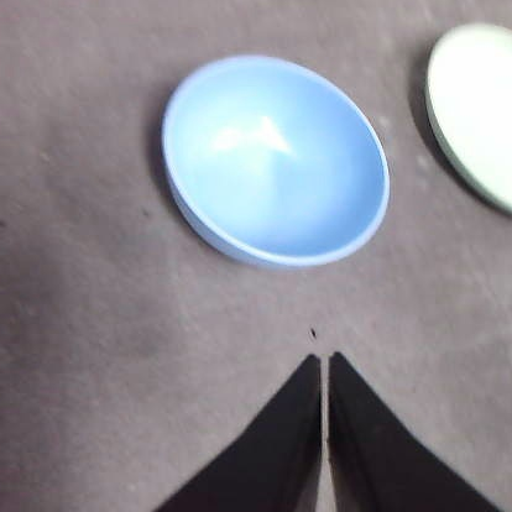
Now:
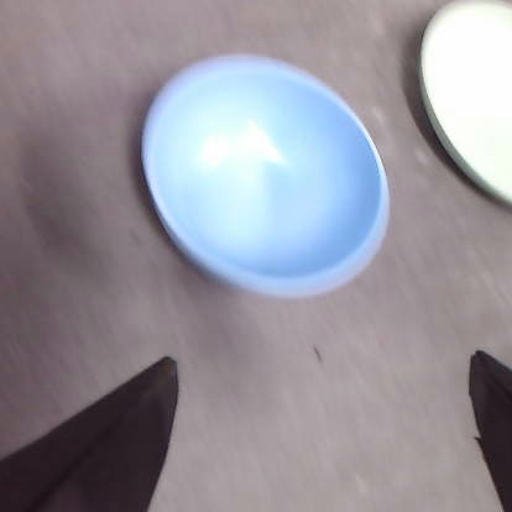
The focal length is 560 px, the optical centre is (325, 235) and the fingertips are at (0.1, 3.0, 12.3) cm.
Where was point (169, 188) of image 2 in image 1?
[183, 167]
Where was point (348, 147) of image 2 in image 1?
[354, 143]
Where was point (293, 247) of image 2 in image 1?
[297, 231]
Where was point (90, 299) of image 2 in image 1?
[101, 268]
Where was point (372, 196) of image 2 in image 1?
[376, 189]
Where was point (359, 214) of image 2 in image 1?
[362, 205]
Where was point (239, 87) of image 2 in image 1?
[255, 81]
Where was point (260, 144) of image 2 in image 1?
[271, 135]
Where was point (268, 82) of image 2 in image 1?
[282, 79]
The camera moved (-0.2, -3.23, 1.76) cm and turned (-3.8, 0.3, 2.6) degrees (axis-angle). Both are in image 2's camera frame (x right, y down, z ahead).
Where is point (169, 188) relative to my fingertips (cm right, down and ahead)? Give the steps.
Same point in image 1: (183, 167)
Lens distortion: small
Without the rotation = (183, 167) rotated by (3.8, -0.3, -2.6) degrees = (175, 136)
Disparity in y = 136 - 188 = -52 px
Pixels from centre = 136 - 235 = -99 px
Depth = (focal length × move down - pixels from centre × move ahead) / disparity = (560 × (-3.23) - (-99) × 1.76) / (-52) = (-1808.8 - (-174.24)) / (-52) = -1634.56 / (-52) = 31.4 cm
Right of the camera = (x - centre x) × depth / focal length = (169 - 325) × 31.4 / 560 = -8.7 cm
Down from the camera = (y - centre y) × depth / focal length = (188 - 235) × 31.4 / 560 = -2.6 cm
From the fingertips = (right, down, depth) - fingertips = (-8.7, -2.6, 31.4) - (0.1, 3.0, 12.3) = (-8.8, -5.6, 19.1) cm
Between the fingers? no
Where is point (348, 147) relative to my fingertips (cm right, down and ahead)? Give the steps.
Same point in image 1: (354, 143)
Lens distortion: small
Without the rotation = (354, 143) rotated by (3.8, -0.3, -2.6) degrees = (346, 103)
Disparity in y = 103 - 147 = -44 px
Pixels from centre = 103 - 235 = -132 px
Depth = (focal length × move down - pixels from centre × move ahead) / disparity = (560 × (-3.23) - (-132) × 1.76) / (-44) = (-1808.8 - (-232.32)) / (-44) = -1576.48 / (-44) = 35.8 cm
Right of the camera = (x - centre x) × depth / focal length = (348 - 325) × 35.8 / 560 = 1.5 cm
Down from the camera = (y - centre y) × depth / focal length = (147 - 235) × 35.8 / 560 = -5.6 cm
From the fingertips = (right, down, depth) - fingertips = (1.5, -5.6, 35.8) - (0.1, 3.0, 12.3) = (1.4, -8.6, 23.5) cm
Between the fingers? no
